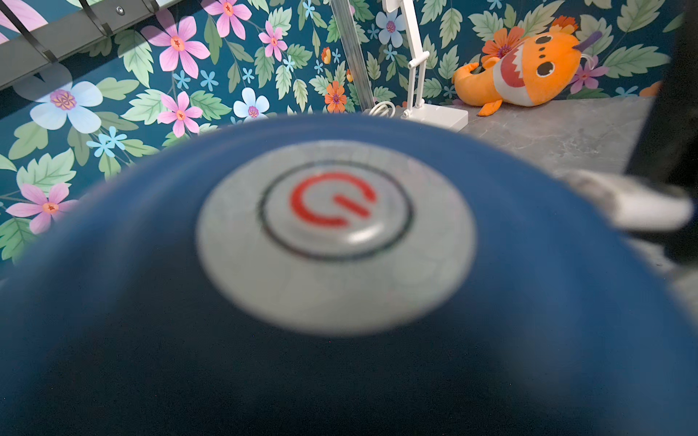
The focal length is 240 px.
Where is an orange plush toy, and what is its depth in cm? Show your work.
Position in the image: (524, 79)
Opposite edges: (520, 42), (545, 101)
Span in pixels = √((545 - 520)² + (101 - 42)²) = 64 px
Actual span ≈ 11.2 cm
Depth = focal length · actual span / span in pixels = 240 · 11.2 / 64 = 42.0 cm
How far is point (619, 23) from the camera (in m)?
0.41
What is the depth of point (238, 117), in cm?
51.8
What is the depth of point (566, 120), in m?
0.42
